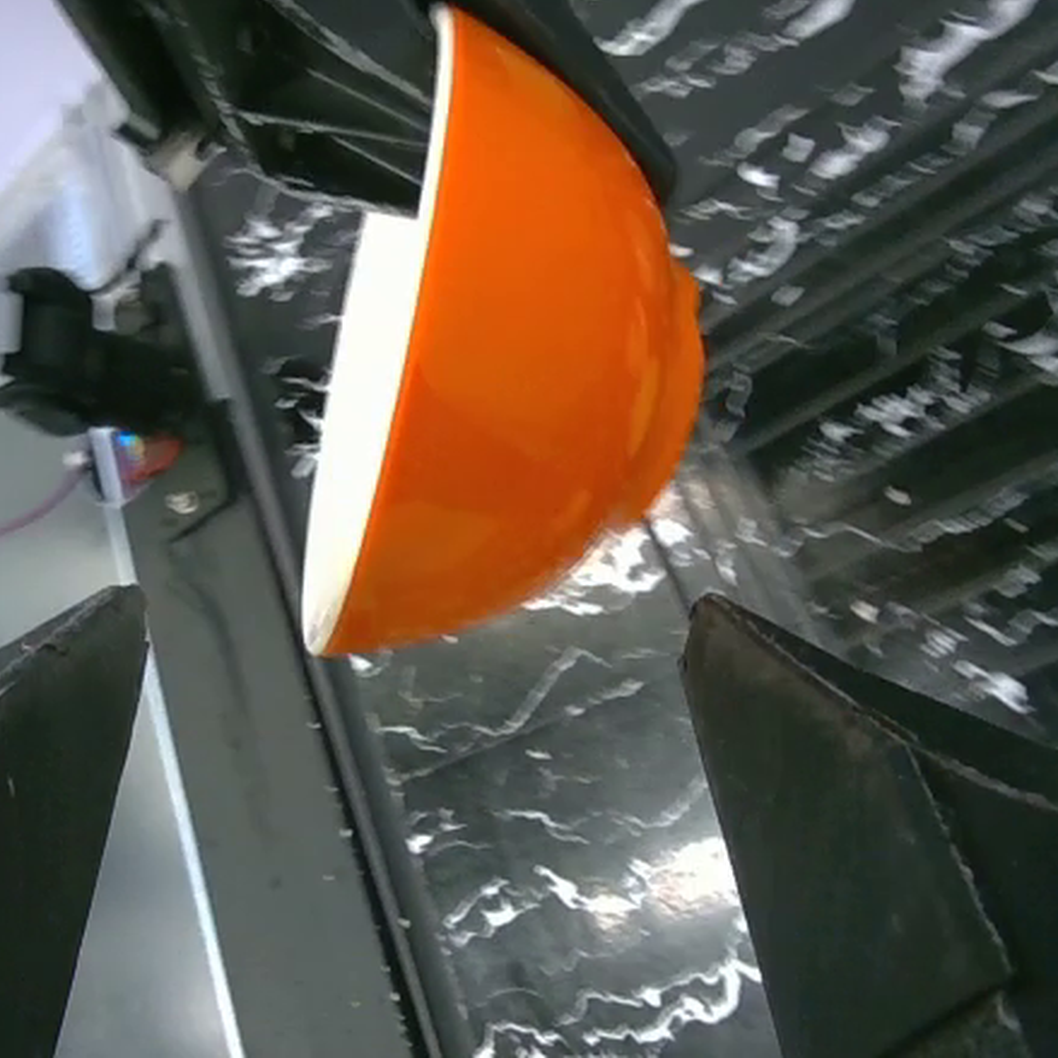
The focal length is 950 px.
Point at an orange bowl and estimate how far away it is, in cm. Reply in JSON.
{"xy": [519, 372], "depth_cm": 13.1}
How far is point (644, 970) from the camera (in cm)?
41.7
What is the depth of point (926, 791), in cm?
7.8
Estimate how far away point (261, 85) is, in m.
0.184
